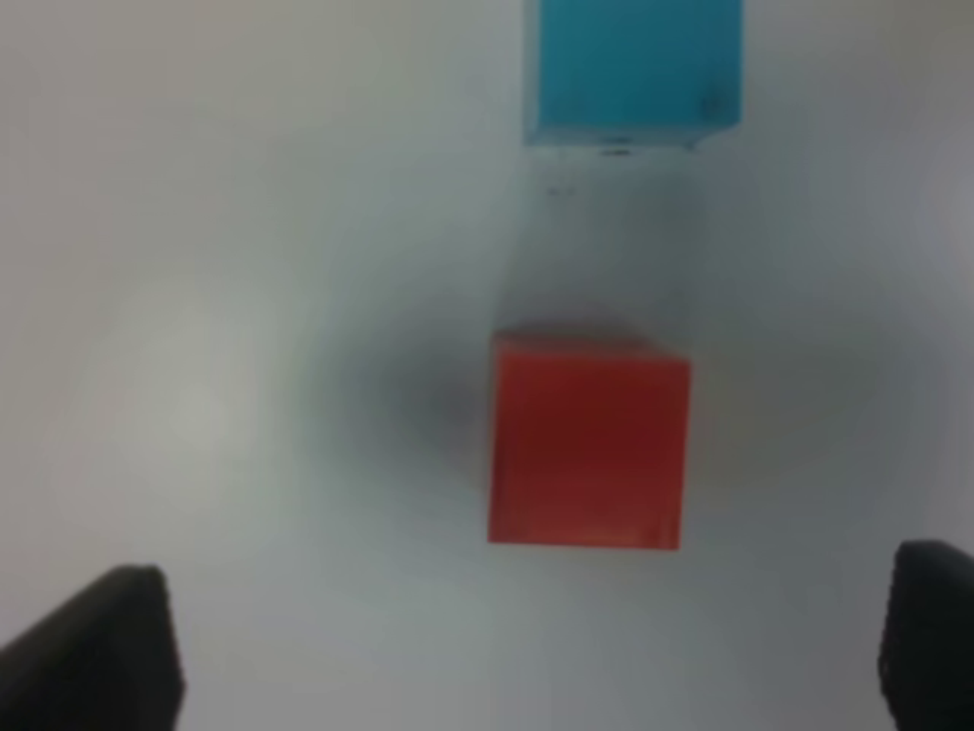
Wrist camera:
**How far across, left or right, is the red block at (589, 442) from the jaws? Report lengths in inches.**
0.6 inches right.

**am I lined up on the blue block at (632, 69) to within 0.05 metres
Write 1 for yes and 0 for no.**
0

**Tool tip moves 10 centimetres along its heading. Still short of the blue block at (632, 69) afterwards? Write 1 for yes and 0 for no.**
0

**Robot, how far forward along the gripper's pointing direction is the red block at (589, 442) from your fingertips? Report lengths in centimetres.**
Around 6.0 centimetres forward.

